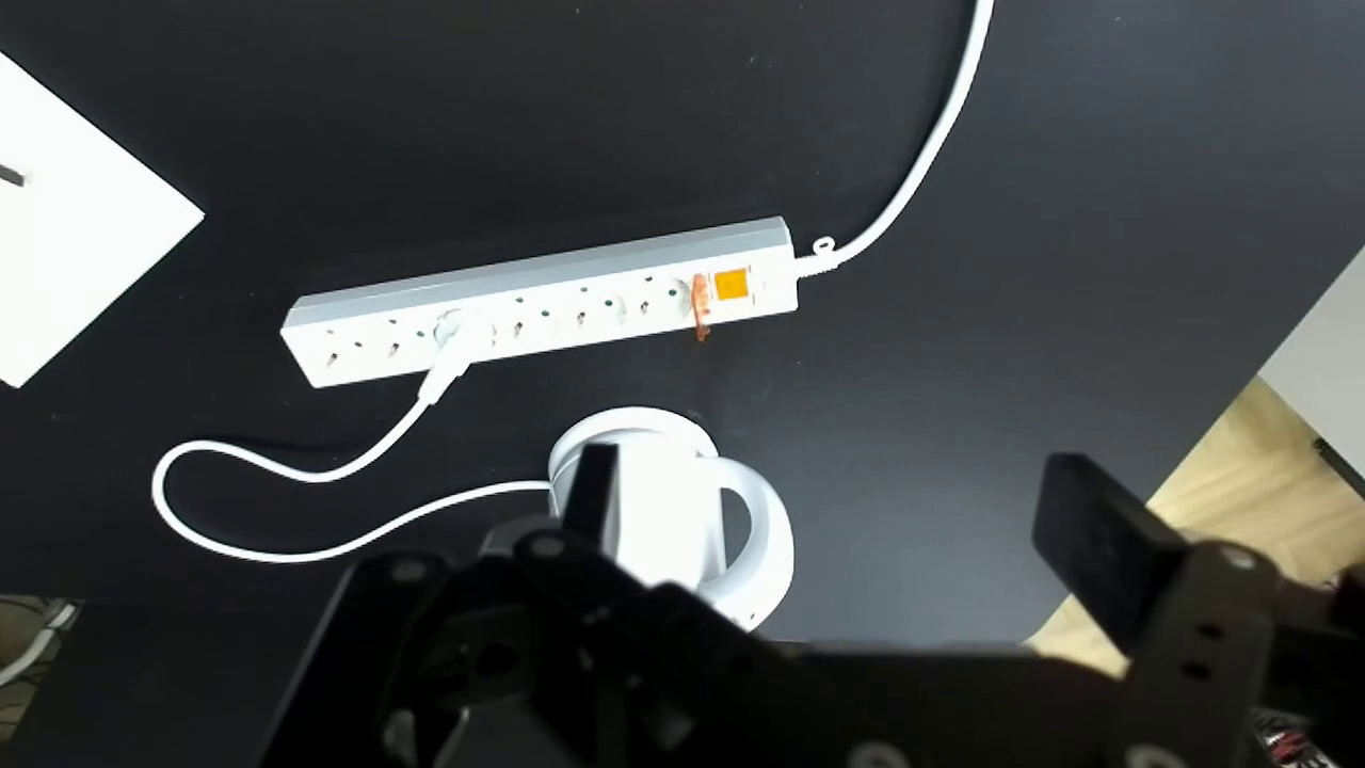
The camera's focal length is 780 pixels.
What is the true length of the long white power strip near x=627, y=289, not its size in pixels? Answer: About 32.3 cm, I think.
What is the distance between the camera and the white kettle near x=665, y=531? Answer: Somewhere near 51.1 cm.
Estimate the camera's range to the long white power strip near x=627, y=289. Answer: Close to 49.3 cm.
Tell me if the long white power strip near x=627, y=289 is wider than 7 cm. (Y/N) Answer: N
